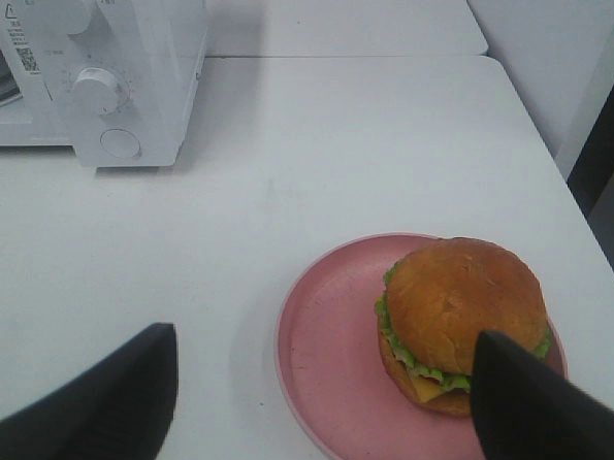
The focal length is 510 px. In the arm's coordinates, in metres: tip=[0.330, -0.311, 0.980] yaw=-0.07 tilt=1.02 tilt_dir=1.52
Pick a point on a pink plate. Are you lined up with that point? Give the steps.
Pink plate: at (330, 371)
Going straight down, the gripper lands: below the picture
Error right in the picture ≈ -0.003 m
Error up in the picture ≈ 0.100 m
Picture right, in the arm's axes = (cos(yaw), sin(yaw)) = (cos(-0.07), sin(-0.07)) = (0.998, -0.070)
Picture up, in the arm's axes = (-sin(yaw), cos(yaw)) = (0.070, 0.998)
Move = error right × picture right + error up × picture up = -0.003 × (0.998, -0.070) + 0.100 × (0.070, 0.998) = (0.004, 0.100) m
Target = tip + move = (0.330, -0.311) + (0.004, 0.100) = (0.334, -0.211) m
Distance to move = √(0.004² + 0.100²) = 0.100 m
Lined up (within 0.02 m)? 0.100 ≥ 0.02, so no
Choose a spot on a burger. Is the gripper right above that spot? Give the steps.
Burger: at (463, 319)
Going straight down, the gripper lands: below the picture
Error right in the picture ≈ 0.078 m
Error up in the picture ≈ 0.097 m
Picture right, in the arm's axes = (cos(yaw), sin(yaw)) = (cos(-0.07), sin(-0.07)) = (0.998, -0.070)
Picture up, in the arm's axes = (-sin(yaw), cos(yaw)) = (0.070, 0.998)
Move = error right × picture right + error up × picture up = 0.078 × (0.998, -0.070) + 0.097 × (0.070, 0.998) = (0.085, 0.091) m
Target = tip + move = (0.330, -0.311) + (0.085, 0.091) = (0.415, -0.220) m
Distance to move = √(0.085² + 0.091²) = 0.125 m
Lined up (within 0.02 m)? 0.125 ≥ 0.02, so no
